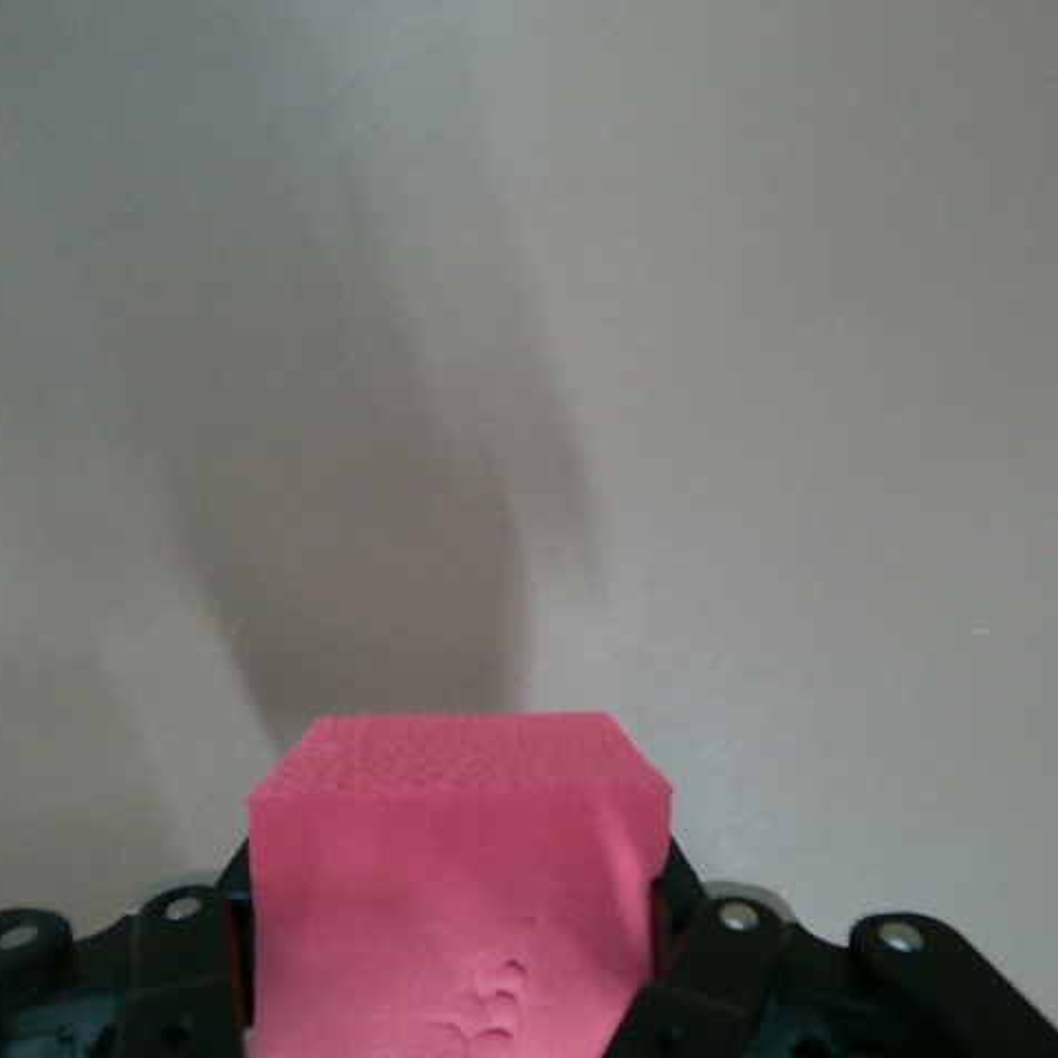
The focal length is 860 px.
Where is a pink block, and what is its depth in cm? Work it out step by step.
Position in the image: (452, 869)
Endpoints: (254, 886), (649, 886)
Apparent size = 649 - 254 = 395 px
Real size ≈ 5.7 cm
Depth = focal length · real size / apparent size = 860 · 5.7 / 395 = 12.4 cm
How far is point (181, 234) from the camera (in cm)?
20.3
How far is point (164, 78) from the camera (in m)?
0.197
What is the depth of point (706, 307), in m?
0.215
